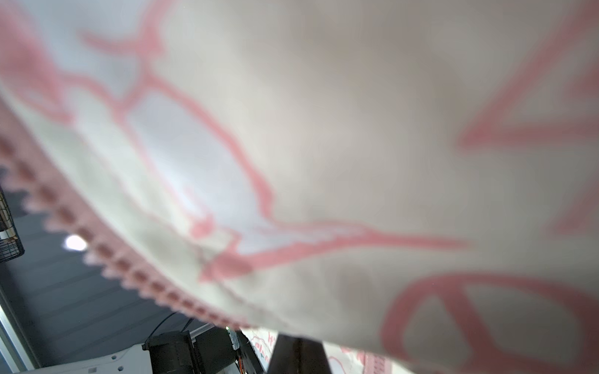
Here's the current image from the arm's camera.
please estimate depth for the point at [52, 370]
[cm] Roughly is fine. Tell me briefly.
The point at [52, 370] appears at a camera distance of 29 cm.
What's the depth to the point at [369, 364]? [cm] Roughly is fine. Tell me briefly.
The distance from the camera to the point at [369, 364] is 11 cm.
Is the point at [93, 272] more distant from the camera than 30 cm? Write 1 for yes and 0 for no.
1
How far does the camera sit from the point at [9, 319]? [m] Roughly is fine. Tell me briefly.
Measured from the camera, the point at [9, 319] is 0.53 m away.
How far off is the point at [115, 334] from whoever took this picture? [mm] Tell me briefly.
From where the picture was taken, the point at [115, 334] is about 644 mm away.
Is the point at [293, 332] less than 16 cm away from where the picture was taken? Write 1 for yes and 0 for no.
1
